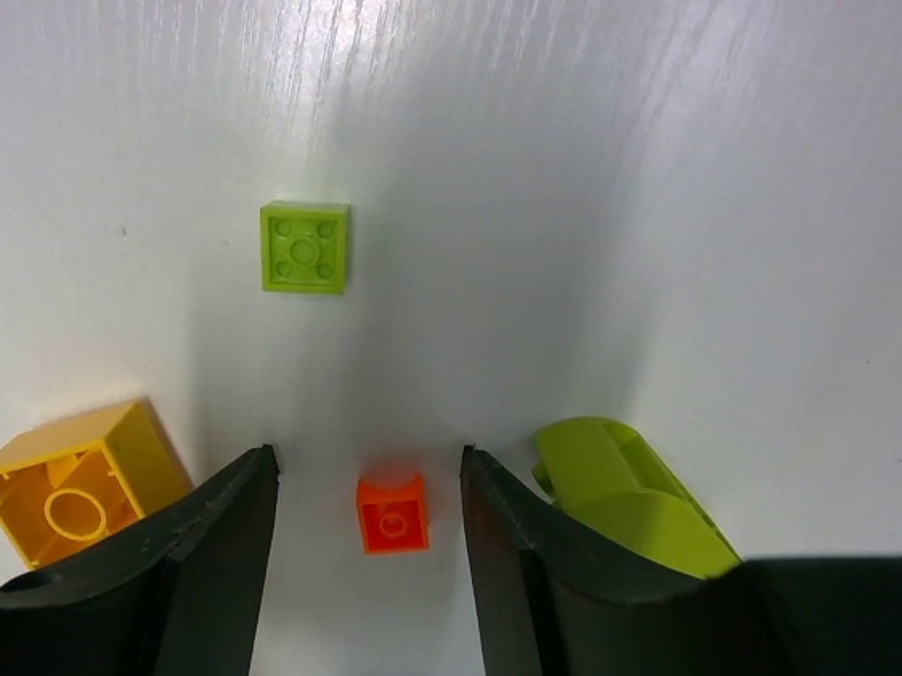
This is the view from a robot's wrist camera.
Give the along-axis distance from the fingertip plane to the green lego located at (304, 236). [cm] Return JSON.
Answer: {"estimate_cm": 1.5}
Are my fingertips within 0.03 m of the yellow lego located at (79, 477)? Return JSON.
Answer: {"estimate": false}
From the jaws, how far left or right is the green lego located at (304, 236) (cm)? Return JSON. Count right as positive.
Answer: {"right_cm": -1.0}
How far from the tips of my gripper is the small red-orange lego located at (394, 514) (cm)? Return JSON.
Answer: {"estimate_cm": 1.3}
